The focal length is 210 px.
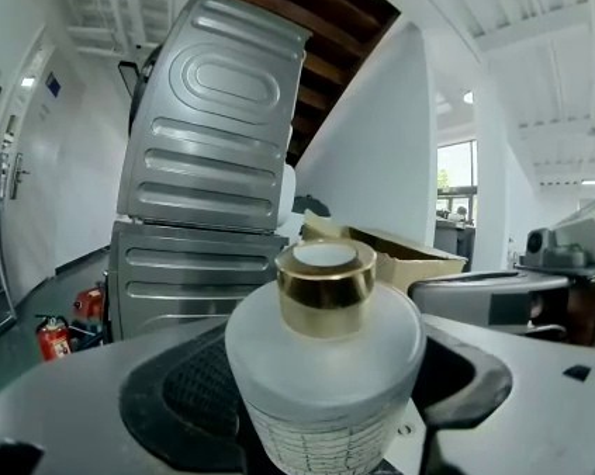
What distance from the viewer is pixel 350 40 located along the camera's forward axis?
3.804ft

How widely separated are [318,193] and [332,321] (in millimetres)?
1891

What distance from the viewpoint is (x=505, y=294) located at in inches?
3.70

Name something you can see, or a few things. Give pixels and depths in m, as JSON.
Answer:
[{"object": "gold cap", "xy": [325, 294], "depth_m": 0.065}]

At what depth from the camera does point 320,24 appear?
3.411ft

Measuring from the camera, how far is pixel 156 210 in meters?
0.517

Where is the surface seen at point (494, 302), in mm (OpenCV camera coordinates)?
(118, 43, 97)

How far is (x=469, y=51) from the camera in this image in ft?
3.020

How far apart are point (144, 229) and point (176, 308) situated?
239 mm

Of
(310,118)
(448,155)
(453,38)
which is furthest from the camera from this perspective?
(448,155)

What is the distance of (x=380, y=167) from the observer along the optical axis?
1.275 meters

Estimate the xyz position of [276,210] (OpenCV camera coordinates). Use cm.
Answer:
(-6.8, -8.7, 67.4)

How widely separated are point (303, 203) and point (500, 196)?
59.62 inches

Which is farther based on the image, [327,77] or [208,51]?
[327,77]

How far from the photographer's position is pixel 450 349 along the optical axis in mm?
62

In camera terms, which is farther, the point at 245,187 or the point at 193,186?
the point at 245,187

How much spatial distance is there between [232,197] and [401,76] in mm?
1395

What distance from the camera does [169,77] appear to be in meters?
0.466
